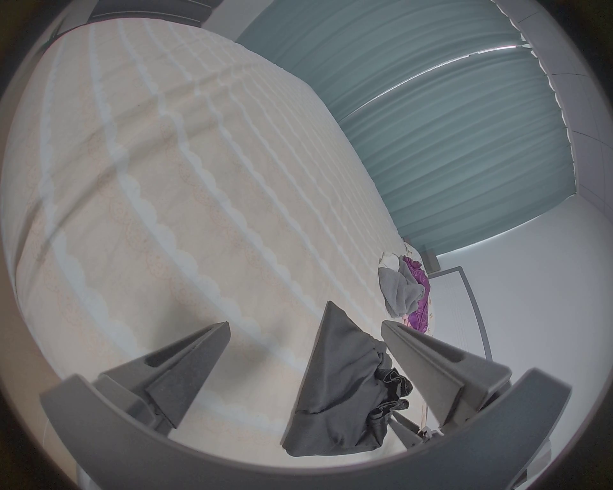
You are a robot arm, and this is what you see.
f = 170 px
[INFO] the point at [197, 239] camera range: 13.8 centimetres.
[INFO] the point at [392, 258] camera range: 55.9 centimetres.
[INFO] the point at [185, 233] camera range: 13.0 centimetres.
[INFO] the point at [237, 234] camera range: 17.4 centimetres.
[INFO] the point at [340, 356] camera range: 21.5 centimetres.
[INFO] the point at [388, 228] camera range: 95.0 centimetres.
